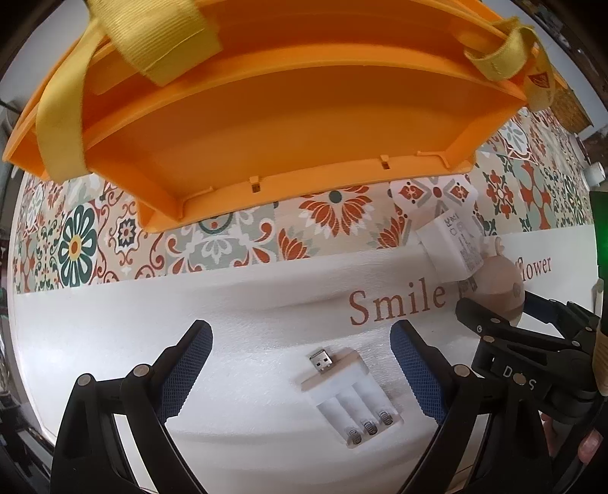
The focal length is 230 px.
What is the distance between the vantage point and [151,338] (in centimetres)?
15.4

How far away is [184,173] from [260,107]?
65 millimetres

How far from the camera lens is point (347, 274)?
16.1 centimetres

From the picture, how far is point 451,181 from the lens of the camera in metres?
0.17

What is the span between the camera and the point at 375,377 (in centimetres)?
15.0

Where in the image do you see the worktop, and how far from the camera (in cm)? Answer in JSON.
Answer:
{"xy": [114, 327], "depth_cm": 15.5}

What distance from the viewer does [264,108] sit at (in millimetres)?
87

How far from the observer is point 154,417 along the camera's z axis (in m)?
0.05

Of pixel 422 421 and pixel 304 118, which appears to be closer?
pixel 304 118

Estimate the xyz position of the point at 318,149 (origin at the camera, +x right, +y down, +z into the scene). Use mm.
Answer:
(11, -67, 133)

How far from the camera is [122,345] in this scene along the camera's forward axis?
0.501 ft

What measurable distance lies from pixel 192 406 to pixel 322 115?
0.22 meters

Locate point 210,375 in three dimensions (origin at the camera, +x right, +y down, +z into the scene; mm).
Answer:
(-68, 88, 151)

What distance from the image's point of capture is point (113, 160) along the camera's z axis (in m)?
0.07

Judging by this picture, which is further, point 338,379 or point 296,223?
point 296,223

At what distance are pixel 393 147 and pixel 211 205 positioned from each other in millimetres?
133

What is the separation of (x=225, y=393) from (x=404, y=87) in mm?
222
